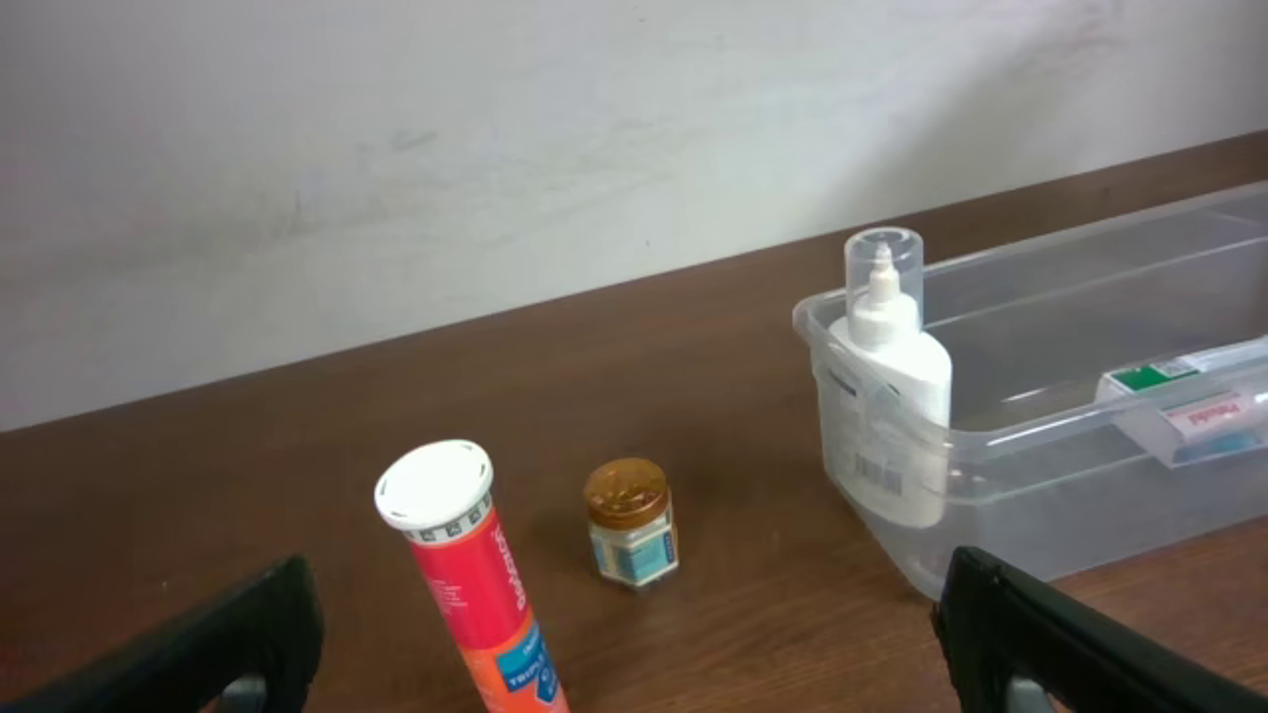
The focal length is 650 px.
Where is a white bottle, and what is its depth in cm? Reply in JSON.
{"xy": [896, 472], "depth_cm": 26.7}
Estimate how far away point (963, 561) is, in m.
0.09
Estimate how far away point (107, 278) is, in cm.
53.4
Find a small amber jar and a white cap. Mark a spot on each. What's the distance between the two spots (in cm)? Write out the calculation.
Small amber jar: at (627, 486), depth ≈ 29.3 cm
White cap: at (432, 484), depth ≈ 17.7 cm
Gap across the image ≈ 5.7 cm
Depth gap = 29.3 - 17.7 = 11.6 cm
Distance = √(gap across the image² + depth gap²) = √(5.7² + 11.6²) = 12.9 cm
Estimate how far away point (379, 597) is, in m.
0.33
